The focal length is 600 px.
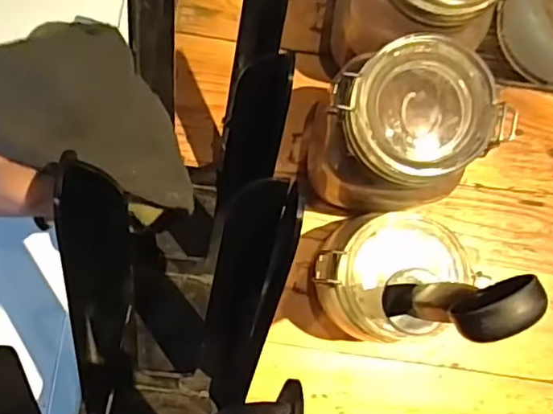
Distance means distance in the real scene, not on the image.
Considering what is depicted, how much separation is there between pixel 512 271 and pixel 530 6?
0.737 feet

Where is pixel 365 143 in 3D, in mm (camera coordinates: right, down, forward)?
(57, -40, 410)

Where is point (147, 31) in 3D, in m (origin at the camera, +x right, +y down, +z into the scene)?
(-0.088, -0.117, 0.415)

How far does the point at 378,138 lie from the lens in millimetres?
407

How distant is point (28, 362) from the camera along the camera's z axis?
45.4 cm

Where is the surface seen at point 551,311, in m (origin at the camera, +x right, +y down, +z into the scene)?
(0.247, 0.097, 0.563)

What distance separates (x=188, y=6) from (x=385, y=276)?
29.6 centimetres

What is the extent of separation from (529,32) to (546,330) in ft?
0.857

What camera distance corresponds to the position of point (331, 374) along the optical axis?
1.724 feet

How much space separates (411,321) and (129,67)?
0.258 metres

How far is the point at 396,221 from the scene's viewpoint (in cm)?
44.2

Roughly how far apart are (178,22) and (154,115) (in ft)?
0.849

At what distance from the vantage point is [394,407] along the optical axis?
52.9 centimetres

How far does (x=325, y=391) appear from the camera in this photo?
52.3 cm

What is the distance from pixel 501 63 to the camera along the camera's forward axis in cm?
58.5

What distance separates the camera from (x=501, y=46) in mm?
583

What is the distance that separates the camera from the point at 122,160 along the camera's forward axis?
30.2cm
